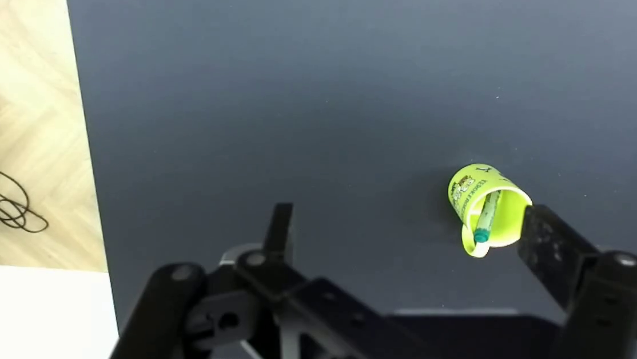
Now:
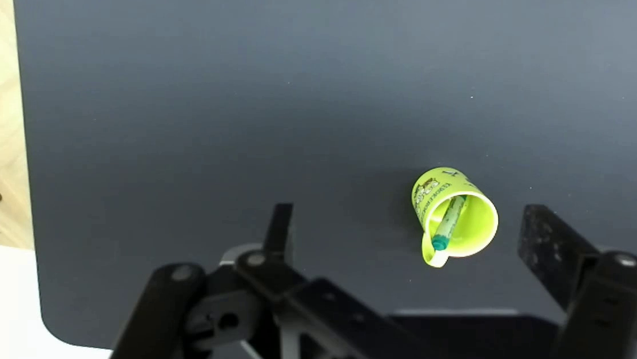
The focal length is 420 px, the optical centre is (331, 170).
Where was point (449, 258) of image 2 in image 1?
[490, 248]
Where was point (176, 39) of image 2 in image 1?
[222, 72]
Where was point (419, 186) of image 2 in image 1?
[455, 184]
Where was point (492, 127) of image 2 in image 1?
[519, 123]
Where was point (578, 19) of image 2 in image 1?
[594, 14]
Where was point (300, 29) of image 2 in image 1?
[334, 51]
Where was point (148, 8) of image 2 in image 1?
[195, 47]
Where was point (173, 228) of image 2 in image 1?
[231, 242]
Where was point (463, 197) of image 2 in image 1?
[498, 192]
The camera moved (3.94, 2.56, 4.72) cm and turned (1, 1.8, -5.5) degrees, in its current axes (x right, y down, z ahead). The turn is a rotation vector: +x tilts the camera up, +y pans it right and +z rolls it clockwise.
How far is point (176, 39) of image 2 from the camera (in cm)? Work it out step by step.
Same point in image 1: (222, 72)
Lens distortion: small
Without the rotation = (222, 72) rotated by (-1, -1.8, 5.5) degrees = (218, 68)
Shift in x = 218 − 176 = 42 px
Pixels from centre = 218 − 331 = -113 px
Depth = (focal length × move right − pixels from centre × move ahead) ÷ shift = (420 × 3.94 − (-113) × 4.72) ÷ 42 = (1654.8 − (-533.36)) ÷ 42 = 2188.16 ÷ 42 = 52.1 cm
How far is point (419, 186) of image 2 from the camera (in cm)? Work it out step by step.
Same point in image 1: (455, 184)
Lens distortion: small
Without the rotation = (455, 184) rotated by (-1, -1.8, 5.5) degrees = (439, 202)
Shift in x = 439 − 419 = 20 px
Pixels from centre = 439 − 331 = 108 px
Depth = (focal length × move right − pixels from centre × move ahead) ÷ shift = (420 × 3.94 − 108 × 4.72) ÷ 20 = (1654.8 − 509.76) ÷ 20 = 1145.04 ÷ 20 = 57.3 cm
